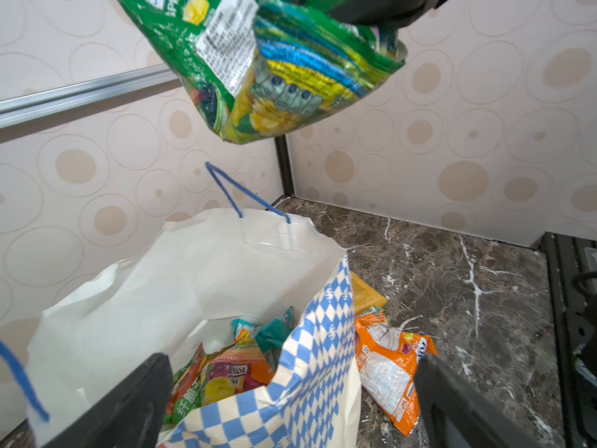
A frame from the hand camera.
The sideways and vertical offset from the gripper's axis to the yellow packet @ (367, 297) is 14.2 cm right and 24.9 cm down.
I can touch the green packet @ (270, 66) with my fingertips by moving 0.9 cm left, 9.5 cm up and 4.6 cm forward.
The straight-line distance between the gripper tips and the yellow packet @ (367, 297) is 42.1 cm.
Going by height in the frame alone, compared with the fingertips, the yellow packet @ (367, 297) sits higher.
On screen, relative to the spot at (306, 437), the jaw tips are higher.
